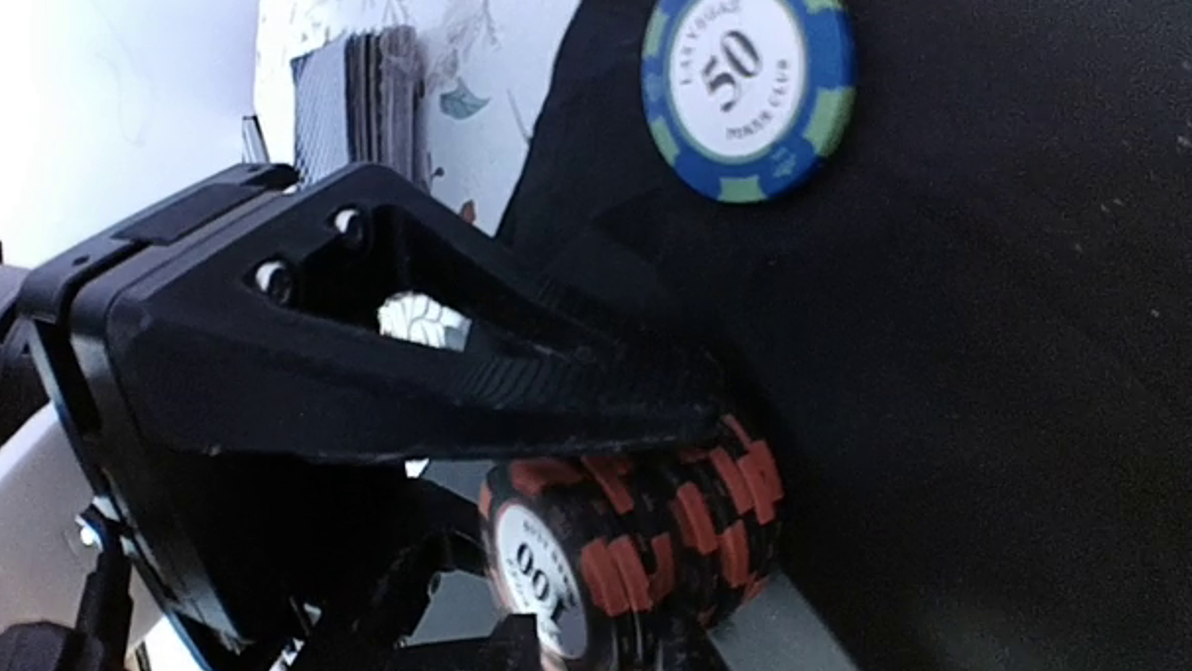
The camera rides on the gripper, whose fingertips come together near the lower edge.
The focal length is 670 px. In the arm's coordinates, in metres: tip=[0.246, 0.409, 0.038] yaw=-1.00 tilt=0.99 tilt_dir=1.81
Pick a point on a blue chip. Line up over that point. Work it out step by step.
Blue chip: at (750, 34)
Spot straight below the gripper: (598, 638)
Offset right in the picture ≈ 0.005 m
Offset up in the picture ≈ 0.089 m
Picture right, in the arm's axes = (cos(yaw), sin(yaw)) = (cos(-1.00), sin(-1.00)) = (0.540, -0.841)
Picture up, in the arm's axes = (-sin(yaw), cos(yaw)) = (0.841, 0.540)
Move = offset right × picture right + offset up × picture up = 0.005 × (0.540, -0.841) + 0.089 × (0.841, 0.540) = (0.078, 0.044) m
Goal = tip + move = (0.246, 0.409) + (0.078, 0.044) = (0.324, 0.453) m
Distance to move = √(0.078² + 0.044²) = 0.090 m
Lined up already (within 0.02 m)? 0.090 ≥ 0.02, so no
